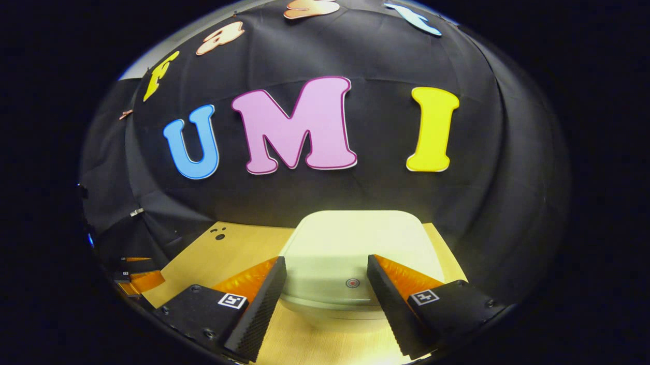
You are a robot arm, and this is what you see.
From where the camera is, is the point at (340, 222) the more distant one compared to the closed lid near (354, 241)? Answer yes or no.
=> Yes.
